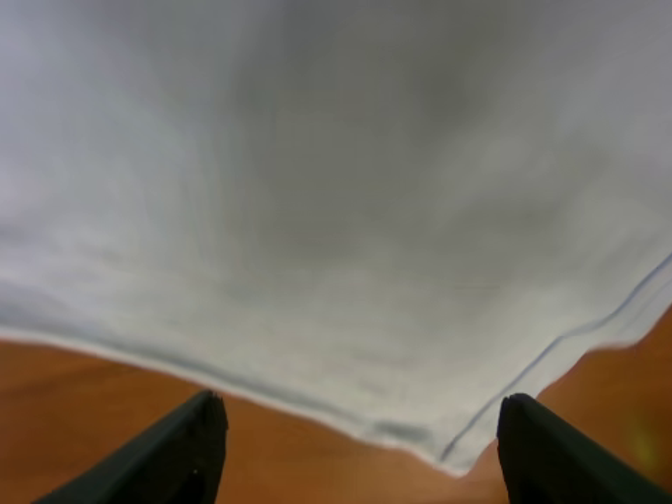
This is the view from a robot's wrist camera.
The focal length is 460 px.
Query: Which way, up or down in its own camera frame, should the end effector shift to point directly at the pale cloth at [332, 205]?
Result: Up.
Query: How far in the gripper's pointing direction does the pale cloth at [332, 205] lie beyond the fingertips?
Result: 6.6 centimetres.
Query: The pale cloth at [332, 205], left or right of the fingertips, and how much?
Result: 0.9 centimetres left.
